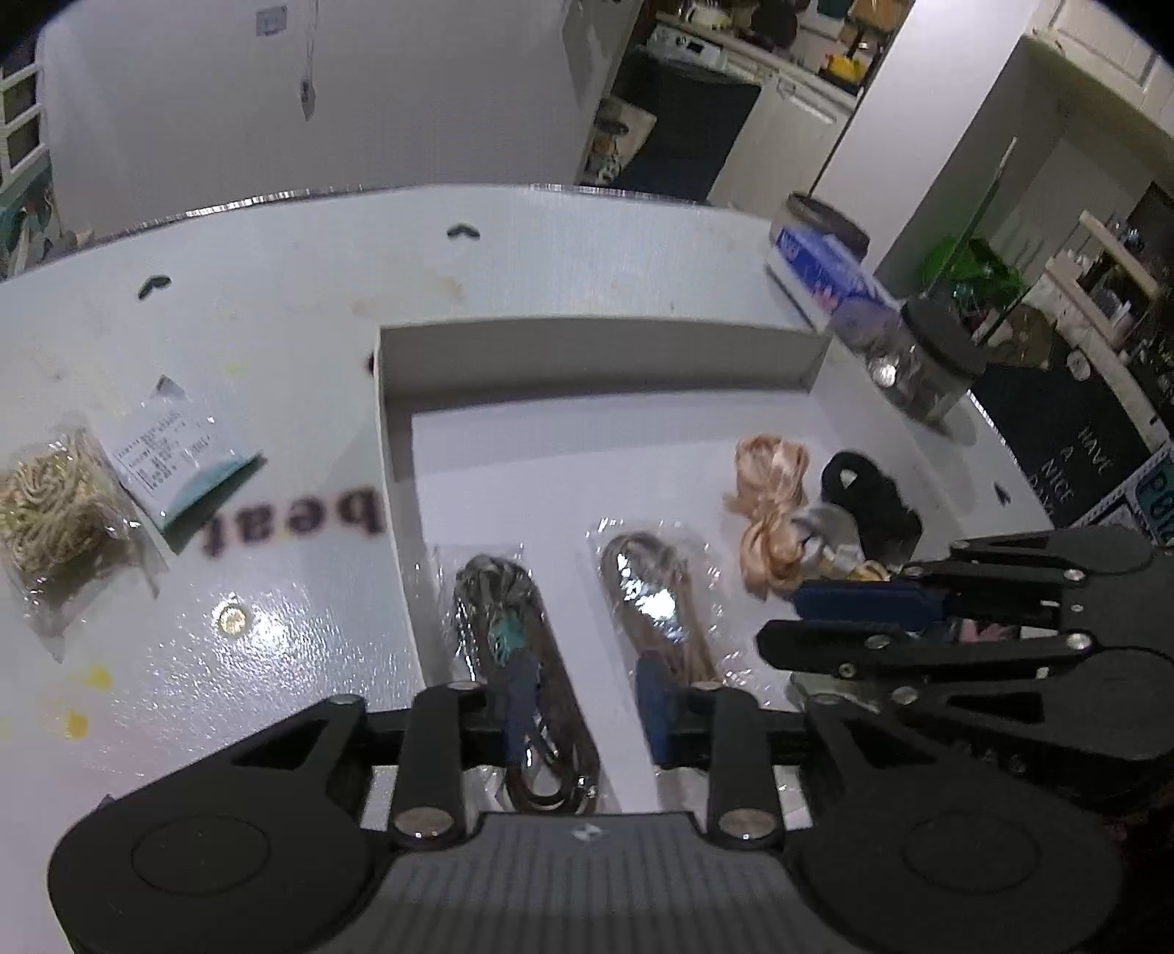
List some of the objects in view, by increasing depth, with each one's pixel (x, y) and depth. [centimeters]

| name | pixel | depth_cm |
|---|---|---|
| small white packet | [169, 452] | 22.0 |
| black cord in plastic bag | [499, 612] | 22.5 |
| brown cord in plastic bag | [648, 583] | 25.6 |
| peach satin scrunchie | [770, 470] | 28.4 |
| black scrunchie | [889, 531] | 29.3 |
| white box | [532, 433] | 29.4 |
| glass jar | [925, 361] | 38.4 |
| blue box | [835, 292] | 41.4 |
| glass jar | [799, 210] | 48.9 |

